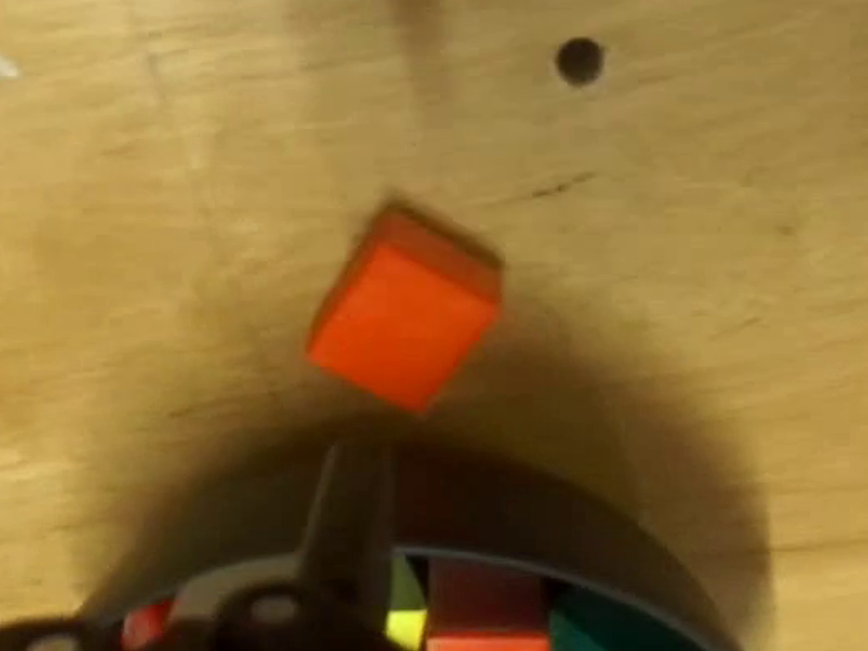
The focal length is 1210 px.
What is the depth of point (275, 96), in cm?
23.5
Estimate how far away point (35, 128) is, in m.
0.238
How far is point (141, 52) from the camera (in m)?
0.229
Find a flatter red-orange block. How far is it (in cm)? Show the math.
Position in the image: (407, 316)
Edge pixels: (364, 389), (450, 238)
Apparent size = √((450 - 364)² + (389 - 238)²) = 174 px
True size ≈ 3.6 cm
Distance from the camera = focal length · true size / apparent size = 1210 · 3.6 / 174 = 25.0 cm
